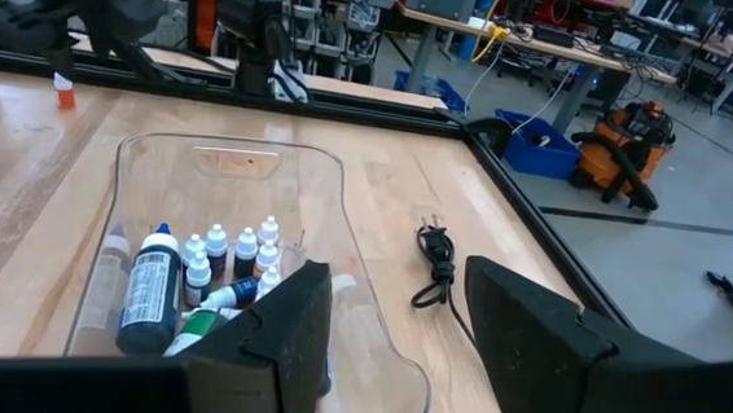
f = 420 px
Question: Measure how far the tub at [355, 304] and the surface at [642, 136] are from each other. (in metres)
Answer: 2.75 m

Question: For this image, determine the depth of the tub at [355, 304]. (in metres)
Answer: 0.37 m

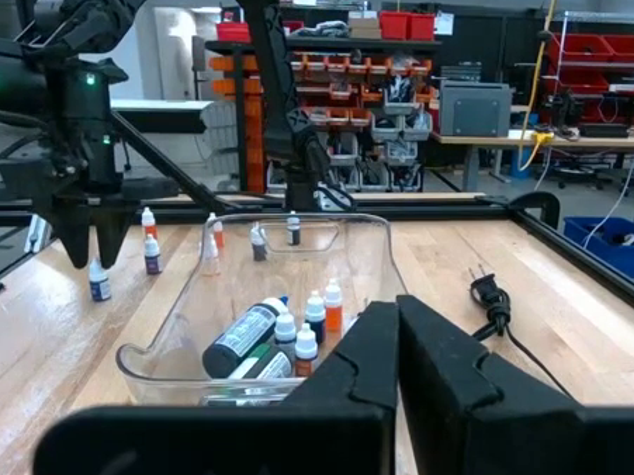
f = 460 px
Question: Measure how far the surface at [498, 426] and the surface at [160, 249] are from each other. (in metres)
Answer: 0.62 m

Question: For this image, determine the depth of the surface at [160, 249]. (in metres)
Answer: 0.63 m

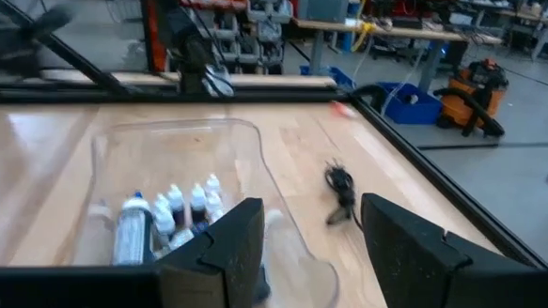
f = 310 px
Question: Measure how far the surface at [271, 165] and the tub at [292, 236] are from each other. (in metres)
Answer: 0.14 m

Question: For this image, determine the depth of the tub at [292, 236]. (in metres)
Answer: 0.35 m

